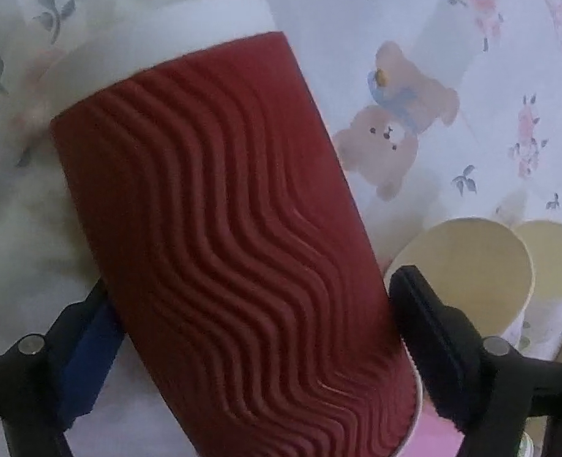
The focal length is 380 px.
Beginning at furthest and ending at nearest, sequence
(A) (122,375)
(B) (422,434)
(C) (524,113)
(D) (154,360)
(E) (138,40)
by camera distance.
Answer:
(C) (524,113) → (B) (422,434) → (A) (122,375) → (D) (154,360) → (E) (138,40)

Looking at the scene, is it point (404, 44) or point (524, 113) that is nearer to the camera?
point (404, 44)

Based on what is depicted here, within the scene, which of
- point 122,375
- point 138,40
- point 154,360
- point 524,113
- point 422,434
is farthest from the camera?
point 524,113

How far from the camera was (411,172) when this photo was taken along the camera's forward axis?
158 millimetres

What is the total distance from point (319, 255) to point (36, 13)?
4.12 inches

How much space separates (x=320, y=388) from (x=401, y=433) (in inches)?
1.61

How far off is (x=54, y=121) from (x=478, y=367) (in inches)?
4.54

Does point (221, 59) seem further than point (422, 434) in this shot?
No

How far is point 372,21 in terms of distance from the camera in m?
0.125

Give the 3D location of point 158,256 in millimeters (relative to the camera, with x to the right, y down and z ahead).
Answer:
(-26, 7, 77)

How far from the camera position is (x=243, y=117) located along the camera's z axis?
0.074m

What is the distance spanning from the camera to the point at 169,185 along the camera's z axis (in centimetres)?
7.2

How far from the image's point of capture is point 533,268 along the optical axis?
0.127m

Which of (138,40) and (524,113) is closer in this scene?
(138,40)

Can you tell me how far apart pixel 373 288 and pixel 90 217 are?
7.2 centimetres

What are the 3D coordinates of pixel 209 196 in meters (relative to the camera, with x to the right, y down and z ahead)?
(-0.014, -0.006, 0.074)

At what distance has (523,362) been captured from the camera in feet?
0.228

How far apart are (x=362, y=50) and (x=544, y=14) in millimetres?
165

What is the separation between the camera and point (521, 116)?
187 millimetres

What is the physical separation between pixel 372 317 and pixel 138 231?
0.200 ft

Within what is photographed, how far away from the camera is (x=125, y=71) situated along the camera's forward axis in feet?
0.220

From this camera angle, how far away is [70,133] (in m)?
0.075

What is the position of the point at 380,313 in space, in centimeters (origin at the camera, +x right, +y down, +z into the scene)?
(2.6, 2.3, 9.7)
